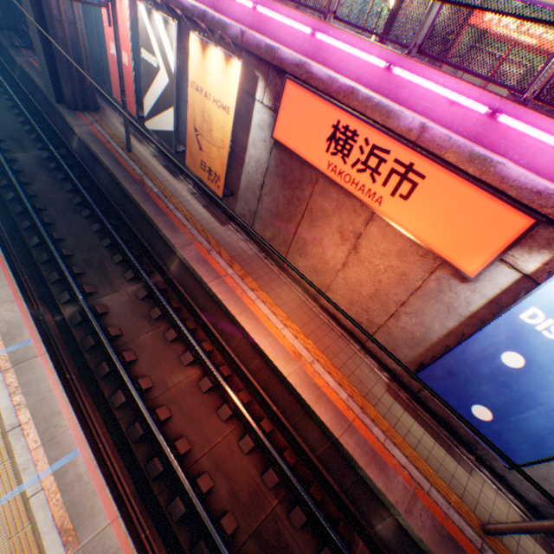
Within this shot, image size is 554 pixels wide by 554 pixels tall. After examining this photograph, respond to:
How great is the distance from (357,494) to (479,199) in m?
7.56

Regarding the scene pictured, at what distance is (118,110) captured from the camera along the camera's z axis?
16.1 meters

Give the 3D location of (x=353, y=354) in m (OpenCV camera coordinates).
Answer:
(2.50, 2.52, 9.02)

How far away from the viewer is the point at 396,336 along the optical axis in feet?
26.4

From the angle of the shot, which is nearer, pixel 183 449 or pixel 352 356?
pixel 183 449

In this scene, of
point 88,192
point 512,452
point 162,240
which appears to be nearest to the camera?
point 512,452

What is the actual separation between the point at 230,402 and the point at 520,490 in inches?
307

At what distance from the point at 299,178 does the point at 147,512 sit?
9301 mm

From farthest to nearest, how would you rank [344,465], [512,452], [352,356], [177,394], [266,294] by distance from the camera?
[266,294], [352,356], [177,394], [344,465], [512,452]

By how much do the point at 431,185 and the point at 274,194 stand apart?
198 inches

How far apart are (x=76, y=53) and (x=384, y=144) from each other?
16.5m

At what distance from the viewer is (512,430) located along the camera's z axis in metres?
5.99

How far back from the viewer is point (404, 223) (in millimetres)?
6582

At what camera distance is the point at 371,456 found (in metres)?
7.05

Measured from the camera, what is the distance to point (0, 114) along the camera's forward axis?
15.1m

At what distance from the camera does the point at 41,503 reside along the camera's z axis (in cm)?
499

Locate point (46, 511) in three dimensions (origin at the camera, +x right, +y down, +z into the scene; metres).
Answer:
(-4.12, 4.18, 4.95)

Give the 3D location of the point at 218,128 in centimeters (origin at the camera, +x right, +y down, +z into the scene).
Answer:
(-198, -502, 937)

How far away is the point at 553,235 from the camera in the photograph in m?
4.90

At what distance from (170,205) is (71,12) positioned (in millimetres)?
10354

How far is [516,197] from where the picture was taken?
4953 mm

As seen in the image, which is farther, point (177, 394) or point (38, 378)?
point (177, 394)

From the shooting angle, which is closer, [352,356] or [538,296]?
[538,296]
